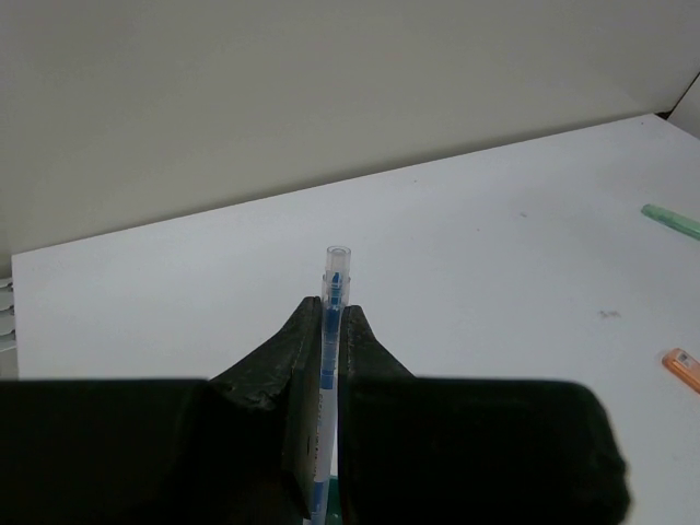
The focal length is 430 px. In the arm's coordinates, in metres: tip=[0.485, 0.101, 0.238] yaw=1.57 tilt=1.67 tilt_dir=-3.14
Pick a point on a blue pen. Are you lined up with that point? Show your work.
Blue pen: at (334, 305)
Where the gripper would land, going straight down: (309, 508)
Gap right in the image: about 0.000 m
Gap up in the image: about -0.005 m, after correcting for the viewing angle (in raw pixels, the point is above the landing spot)
Image right, in the arm's axes = (cos(yaw), sin(yaw)) = (cos(1.57), sin(1.57)) = (0.001, 1.000)
Image up, in the arm's axes = (-sin(yaw), cos(yaw)) = (-1.000, 0.001)
Move = gap right * image right + gap up * image up = 0.000 * (0.001, 1.000) + (-0.005) * (-1.000, 0.001) = (0.005, 0.000) m
Target = tip + move = (0.485, 0.101) + (0.005, 0.000) = (0.490, 0.101) m
Distance to move = sqrt(0.005^2 + 0.000^2) = 0.005 m
Lined up (within 0.02 m)? 0.005 < 0.02, so yes
